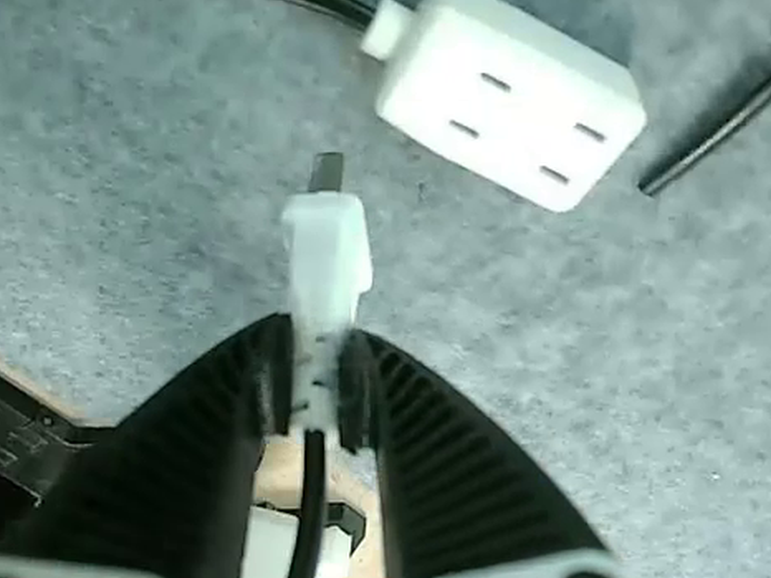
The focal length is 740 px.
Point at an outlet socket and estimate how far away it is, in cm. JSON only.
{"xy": [507, 113], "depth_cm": 14.6}
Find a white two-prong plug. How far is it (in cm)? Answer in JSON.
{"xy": [325, 252], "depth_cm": 13.1}
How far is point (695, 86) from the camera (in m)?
0.16
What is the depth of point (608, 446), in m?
0.23
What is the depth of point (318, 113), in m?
0.17
